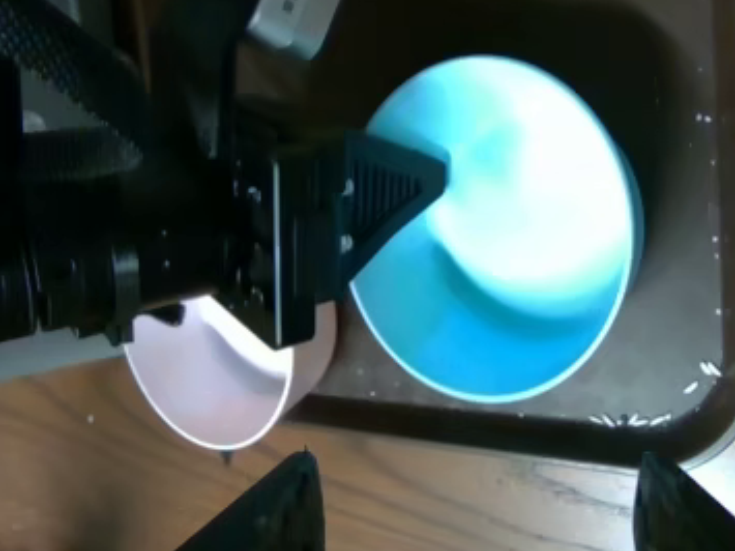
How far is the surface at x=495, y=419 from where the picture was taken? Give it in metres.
Approx. 0.296 metres
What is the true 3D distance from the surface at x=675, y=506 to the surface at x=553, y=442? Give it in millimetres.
Approx. 210 millimetres
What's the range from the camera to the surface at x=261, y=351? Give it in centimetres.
Approx. 37.7 centimetres
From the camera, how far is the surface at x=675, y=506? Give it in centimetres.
Approx. 7.6 centimetres
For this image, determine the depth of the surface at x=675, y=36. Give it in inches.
Approx. 8.8 inches
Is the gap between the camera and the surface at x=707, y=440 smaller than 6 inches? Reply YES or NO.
NO
